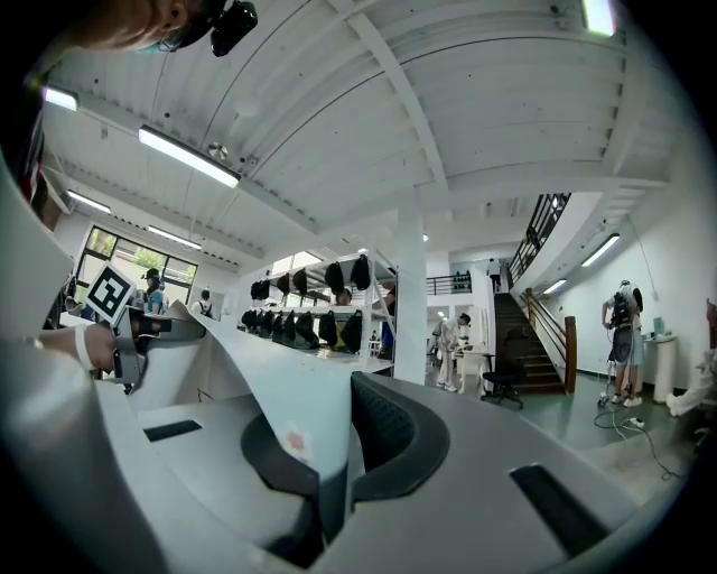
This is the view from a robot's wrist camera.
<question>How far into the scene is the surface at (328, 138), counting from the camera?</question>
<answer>123cm</answer>
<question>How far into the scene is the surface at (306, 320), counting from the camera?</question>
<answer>136cm</answer>
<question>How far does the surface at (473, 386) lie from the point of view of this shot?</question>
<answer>268cm</answer>
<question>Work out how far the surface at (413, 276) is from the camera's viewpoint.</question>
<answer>149cm</answer>
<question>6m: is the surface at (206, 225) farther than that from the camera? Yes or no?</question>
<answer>no</answer>
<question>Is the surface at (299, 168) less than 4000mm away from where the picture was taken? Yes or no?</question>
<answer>yes</answer>
